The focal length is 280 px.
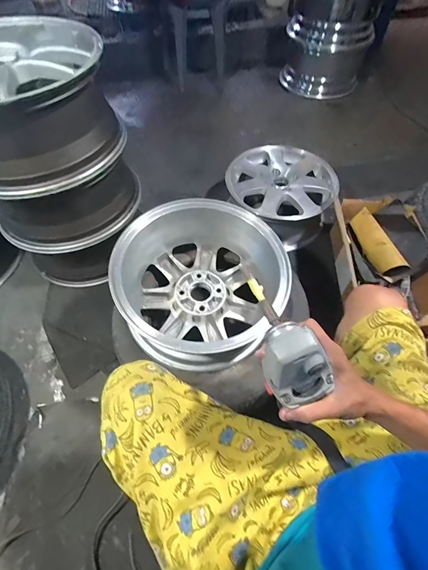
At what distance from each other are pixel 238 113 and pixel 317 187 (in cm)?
94.0

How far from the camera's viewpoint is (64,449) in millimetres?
750

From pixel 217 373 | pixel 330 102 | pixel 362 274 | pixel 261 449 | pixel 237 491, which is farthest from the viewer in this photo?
pixel 330 102

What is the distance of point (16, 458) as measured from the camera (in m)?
0.751

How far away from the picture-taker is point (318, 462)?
416mm

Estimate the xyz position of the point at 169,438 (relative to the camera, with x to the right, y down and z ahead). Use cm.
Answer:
(-6.1, 21.1, 38.9)

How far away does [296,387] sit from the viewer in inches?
12.82

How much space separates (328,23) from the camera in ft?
5.216

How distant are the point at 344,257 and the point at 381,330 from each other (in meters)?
0.490

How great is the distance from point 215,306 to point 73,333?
492mm

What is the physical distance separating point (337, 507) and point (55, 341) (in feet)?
3.001

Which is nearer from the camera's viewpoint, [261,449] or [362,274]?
[261,449]

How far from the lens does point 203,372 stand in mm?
695

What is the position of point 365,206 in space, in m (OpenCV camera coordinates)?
(0.530, -0.275, 0.997)

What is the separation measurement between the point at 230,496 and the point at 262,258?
1.822 feet

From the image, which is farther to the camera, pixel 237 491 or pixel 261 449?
pixel 261 449

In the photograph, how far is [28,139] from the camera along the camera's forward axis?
2.054 feet

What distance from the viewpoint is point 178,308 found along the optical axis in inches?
30.07

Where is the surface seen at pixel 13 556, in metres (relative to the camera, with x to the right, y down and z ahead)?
(-0.458, 0.621, 0.651)

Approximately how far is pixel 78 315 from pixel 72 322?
0.152 ft

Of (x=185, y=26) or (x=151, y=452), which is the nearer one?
(x=151, y=452)

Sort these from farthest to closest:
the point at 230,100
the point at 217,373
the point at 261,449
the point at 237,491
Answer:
the point at 230,100 → the point at 217,373 → the point at 261,449 → the point at 237,491

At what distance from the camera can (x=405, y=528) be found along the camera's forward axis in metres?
0.177
